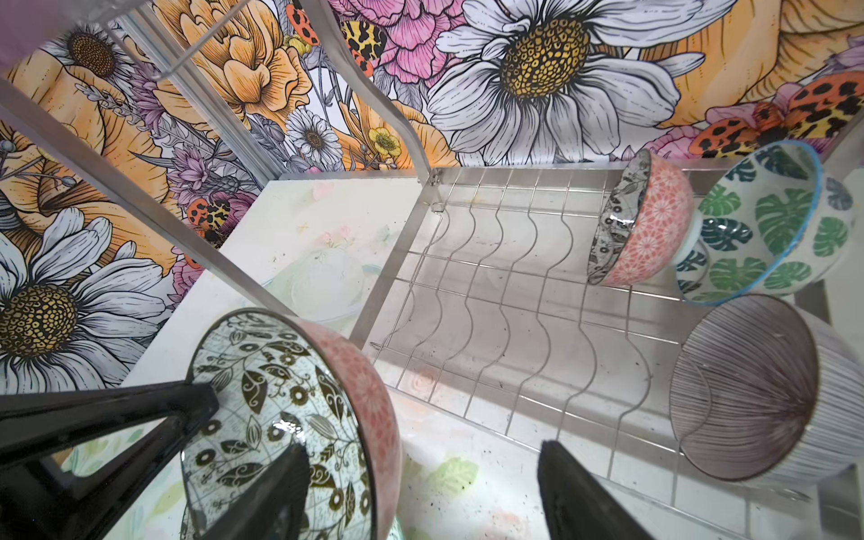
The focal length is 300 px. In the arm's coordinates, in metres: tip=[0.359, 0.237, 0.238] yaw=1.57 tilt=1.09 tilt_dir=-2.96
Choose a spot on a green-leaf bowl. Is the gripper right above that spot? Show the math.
Green-leaf bowl: at (771, 219)
Going straight down, the gripper lands at: (504, 487)
Error right in the image ≈ 0.255 m
Error up in the image ≈ 0.173 m
Image right, in the arm's axes = (cos(yaw), sin(yaw)) = (cos(1.57), sin(1.57)) = (0.001, 1.000)
Image up, in the arm's axes = (-sin(yaw), cos(yaw)) = (-1.000, 0.001)
Move = error right * image right + error up * image up = 0.255 * (0.001, 1.000) + 0.173 * (-1.000, 0.001) = (-0.173, 0.255) m
Target = tip + move = (0.359, 0.237) + (-0.173, 0.255) = (0.186, 0.492) m
Length of the move = sqrt((-0.173)^2 + 0.255^2) = 0.308 m
Lined up (within 0.02 m)? 0.308 >= 0.02, so no
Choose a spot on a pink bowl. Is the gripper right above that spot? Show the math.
Pink bowl: at (649, 224)
Going straight down, the gripper lands at: (504, 487)
Error right in the image ≈ 0.144 m
Error up in the image ≈ 0.150 m
Image right, in the arm's axes = (cos(yaw), sin(yaw)) = (cos(1.57), sin(1.57)) = (0.001, 1.000)
Image up, in the arm's axes = (-sin(yaw), cos(yaw)) = (-1.000, 0.001)
Move = error right * image right + error up * image up = 0.144 * (0.001, 1.000) + 0.150 * (-1.000, 0.001) = (-0.150, 0.144) m
Target = tip + move = (0.359, 0.237) + (-0.150, 0.144) = (0.209, 0.381) m
Length of the move = sqrt((-0.150)^2 + 0.144^2) = 0.208 m
Lined up (within 0.02 m)? 0.208 >= 0.02, so no
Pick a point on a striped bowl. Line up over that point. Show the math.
Striped bowl: at (748, 388)
Going straight down, the gripper lands at: (504, 487)
Error right in the image ≈ 0.185 m
Error up in the image ≈ 0.051 m
Image right, in the arm's axes = (cos(yaw), sin(yaw)) = (cos(1.57), sin(1.57)) = (0.001, 1.000)
Image up, in the arm's axes = (-sin(yaw), cos(yaw)) = (-1.000, 0.001)
Move = error right * image right + error up * image up = 0.185 * (0.001, 1.000) + 0.051 * (-1.000, 0.001) = (-0.051, 0.185) m
Target = tip + move = (0.359, 0.237) + (-0.051, 0.185) = (0.308, 0.422) m
Length of the move = sqrt((-0.051)^2 + 0.185^2) = 0.192 m
Lined up already (within 0.02 m)? 0.192 >= 0.02, so no
